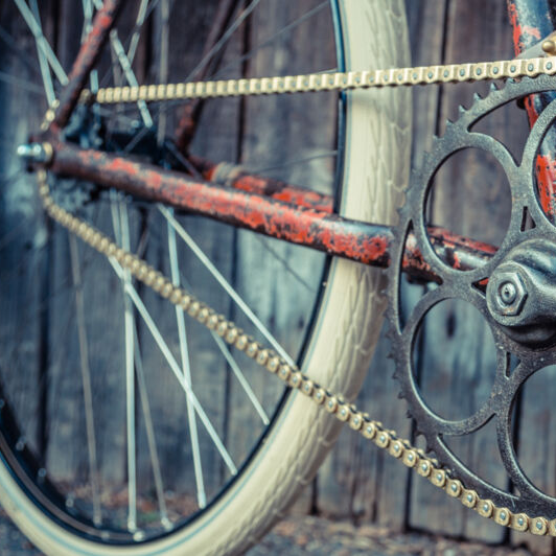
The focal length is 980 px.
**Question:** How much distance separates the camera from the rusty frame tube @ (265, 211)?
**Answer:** about 0.589 m

